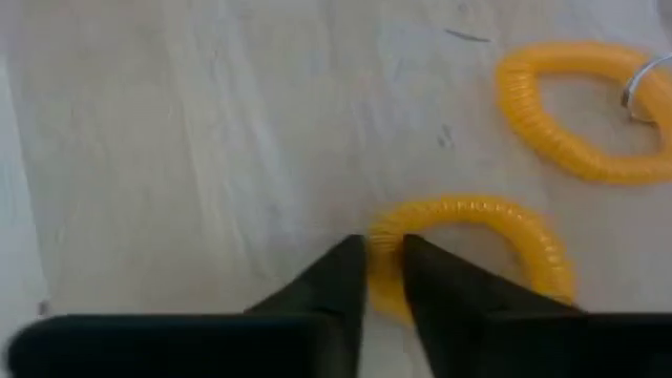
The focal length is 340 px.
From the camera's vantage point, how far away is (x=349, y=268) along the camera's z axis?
0.077m

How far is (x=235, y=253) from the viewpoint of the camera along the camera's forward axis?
98 mm

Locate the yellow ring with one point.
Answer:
(478,247)

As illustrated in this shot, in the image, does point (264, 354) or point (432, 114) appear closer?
point (264, 354)

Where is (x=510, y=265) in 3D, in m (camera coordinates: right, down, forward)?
(0.049, 0.021, 0.097)

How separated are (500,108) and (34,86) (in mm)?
142

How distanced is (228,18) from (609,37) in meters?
0.120

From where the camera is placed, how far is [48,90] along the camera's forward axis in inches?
4.07

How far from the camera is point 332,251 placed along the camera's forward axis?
0.090 metres

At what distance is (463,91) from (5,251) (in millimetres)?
144

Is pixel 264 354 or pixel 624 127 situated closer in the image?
pixel 264 354

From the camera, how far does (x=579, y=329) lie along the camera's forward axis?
0.109 ft

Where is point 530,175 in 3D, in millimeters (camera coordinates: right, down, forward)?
(57, -5, 100)

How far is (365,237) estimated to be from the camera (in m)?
0.096

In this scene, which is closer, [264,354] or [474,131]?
[264,354]

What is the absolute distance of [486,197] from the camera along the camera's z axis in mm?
96

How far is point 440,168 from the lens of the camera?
9.9 centimetres

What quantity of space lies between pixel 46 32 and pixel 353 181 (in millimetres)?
106
